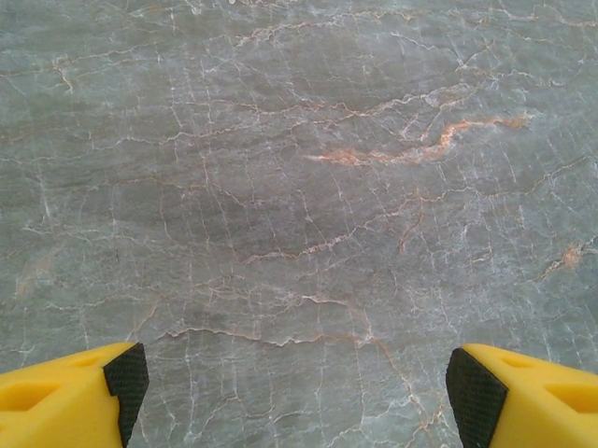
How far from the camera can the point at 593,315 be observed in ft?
0.76

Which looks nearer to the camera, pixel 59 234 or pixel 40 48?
pixel 59 234

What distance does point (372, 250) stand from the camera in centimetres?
20.3

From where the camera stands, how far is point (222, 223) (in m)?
0.19

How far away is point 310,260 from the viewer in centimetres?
19.2

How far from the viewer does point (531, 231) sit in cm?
23.7

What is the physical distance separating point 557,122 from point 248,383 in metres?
0.28

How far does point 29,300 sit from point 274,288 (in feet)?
0.35

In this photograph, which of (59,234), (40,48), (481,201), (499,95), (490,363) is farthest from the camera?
(499,95)

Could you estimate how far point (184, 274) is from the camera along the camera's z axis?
174 millimetres

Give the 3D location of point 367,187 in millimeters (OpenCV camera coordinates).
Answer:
(43, -22, 214)

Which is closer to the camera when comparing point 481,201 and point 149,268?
point 149,268

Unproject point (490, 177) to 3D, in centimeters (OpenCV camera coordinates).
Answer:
(12.9, -3.1, 24.0)

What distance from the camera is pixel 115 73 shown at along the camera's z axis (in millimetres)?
194

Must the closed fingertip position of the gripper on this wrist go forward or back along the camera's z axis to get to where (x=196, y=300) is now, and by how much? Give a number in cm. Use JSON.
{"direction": "forward", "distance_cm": 7.9}

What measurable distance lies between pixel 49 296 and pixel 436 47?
283 millimetres

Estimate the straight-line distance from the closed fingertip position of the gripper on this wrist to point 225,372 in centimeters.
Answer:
8.6

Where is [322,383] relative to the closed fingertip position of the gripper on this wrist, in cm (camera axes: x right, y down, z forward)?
(1.2, 4.2, 8.3)

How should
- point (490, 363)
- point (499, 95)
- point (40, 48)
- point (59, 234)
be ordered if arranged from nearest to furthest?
point (490, 363), point (59, 234), point (40, 48), point (499, 95)

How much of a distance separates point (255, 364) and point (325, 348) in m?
0.04

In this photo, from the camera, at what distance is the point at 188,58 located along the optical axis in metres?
0.21

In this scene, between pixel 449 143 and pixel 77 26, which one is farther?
pixel 449 143

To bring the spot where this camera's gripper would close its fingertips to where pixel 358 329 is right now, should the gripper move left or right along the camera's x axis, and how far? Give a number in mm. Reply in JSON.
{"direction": "right", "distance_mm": 32}

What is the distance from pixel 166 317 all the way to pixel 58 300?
0.151 feet

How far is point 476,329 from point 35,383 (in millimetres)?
206

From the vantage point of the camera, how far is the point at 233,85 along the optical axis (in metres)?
0.21

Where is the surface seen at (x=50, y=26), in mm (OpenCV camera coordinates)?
(-128, -105, 192)
